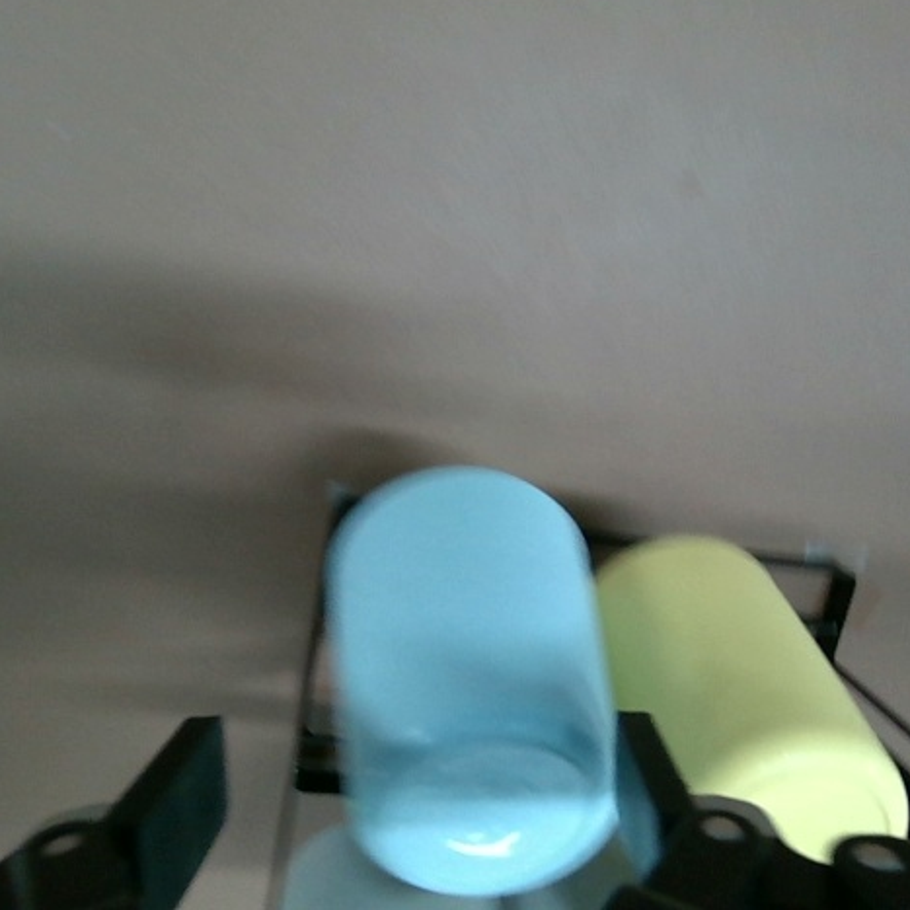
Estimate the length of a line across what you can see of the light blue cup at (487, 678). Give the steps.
Physical span ≈ 6.3 cm
Endpoints: (340, 694), (604, 667)
Apparent span = √((604 − 340)² + (694 − 667)²) = 265 px
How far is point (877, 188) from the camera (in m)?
0.30
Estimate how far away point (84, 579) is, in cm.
30.1
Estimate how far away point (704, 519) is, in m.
0.33
